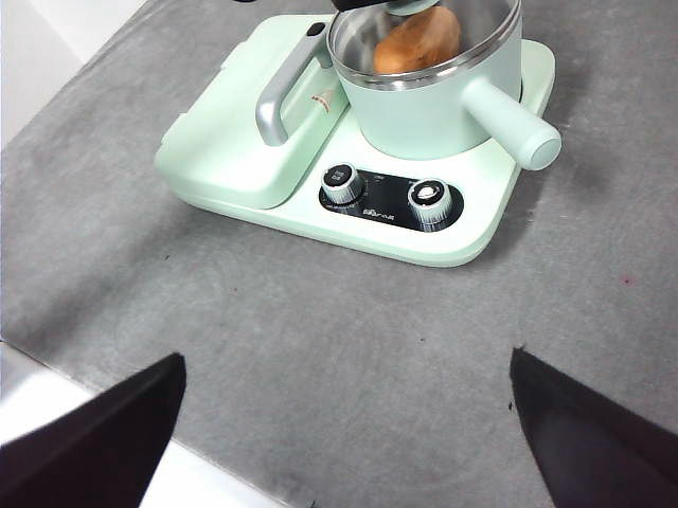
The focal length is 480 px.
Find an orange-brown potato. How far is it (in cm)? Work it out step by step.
Position in the image: (415, 43)
Endpoints: (372, 59), (460, 26)
Span in pixels = √((460 − 372)² + (59 − 26)²) = 94 px
Physical span ≈ 7.6 cm
Depth = focal length × physical span ÷ span in pixels = 480 × 7.6 ÷ 94 = 38.8 cm
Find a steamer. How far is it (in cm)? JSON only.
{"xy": [424, 101], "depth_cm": 36.7}
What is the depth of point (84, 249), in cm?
59.1
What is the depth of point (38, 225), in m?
0.649
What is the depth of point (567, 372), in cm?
34.5
